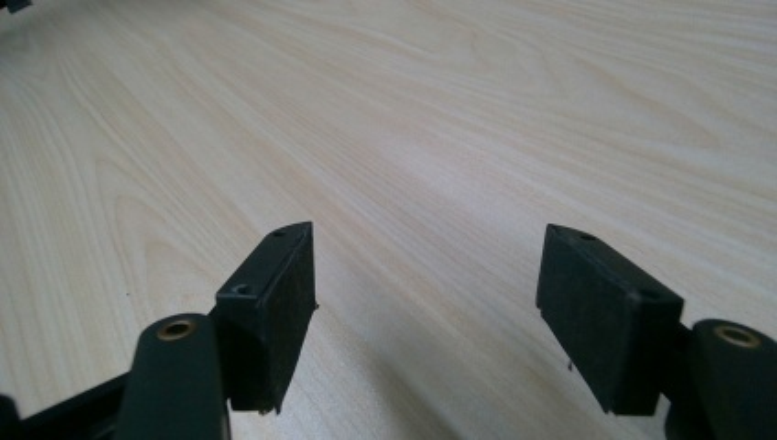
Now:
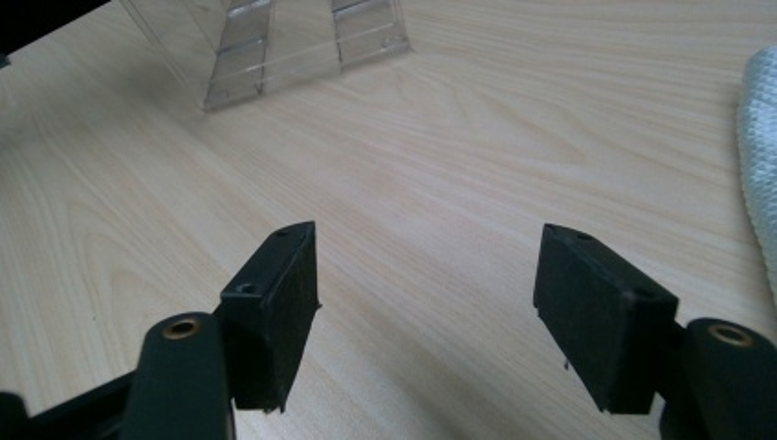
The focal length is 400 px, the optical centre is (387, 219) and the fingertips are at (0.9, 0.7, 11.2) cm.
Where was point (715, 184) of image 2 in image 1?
out of view
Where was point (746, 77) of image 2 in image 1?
out of view
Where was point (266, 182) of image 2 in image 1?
[320, 149]
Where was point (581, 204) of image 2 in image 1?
[719, 199]
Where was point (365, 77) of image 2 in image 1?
[431, 34]
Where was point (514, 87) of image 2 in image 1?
[617, 51]
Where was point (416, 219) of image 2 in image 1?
[505, 202]
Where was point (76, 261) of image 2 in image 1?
[106, 226]
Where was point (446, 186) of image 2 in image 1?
[539, 165]
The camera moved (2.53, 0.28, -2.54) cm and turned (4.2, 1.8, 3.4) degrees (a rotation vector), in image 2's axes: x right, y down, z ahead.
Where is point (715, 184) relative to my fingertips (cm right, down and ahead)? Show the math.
In image 1: out of view, so can't triangulate
Estimated depth ≈ 14.6 cm
Right of the camera = (x - centre x) × depth / focal length = (715 - 387) × 14.6 / 400 = 12.0 cm
Down from the camera = (y - centre y) × depth / focal length = (184 - 219) × 14.6 / 400 = -1.3 cm
From the fingertips = (right, down, depth) - fingertips = (12.0, -1.3, 14.6) - (0.9, 0.7, 11.2) = (11.1, -2.0, 3.4) cm
Is that point where the fingertips would close? no
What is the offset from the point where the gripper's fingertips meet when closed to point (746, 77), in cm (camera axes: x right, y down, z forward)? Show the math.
In image 1: out of view, so can't triangulate
Estimated depth ≈ 15.6 cm
Right of the camera = (x - centre x) × depth / focal length = (746 - 387) × 15.6 / 400 = 14.0 cm
Down from the camera = (y - centre y) × depth / focal length = (77 - 219) × 15.6 / 400 = -5.5 cm
From the fingertips = (right, down, depth) - fingertips = (14.0, -5.5, 15.6) - (0.9, 0.7, 11.2) = (13.1, -6.2, 4.4) cm
Is that point where the fingertips would close? no
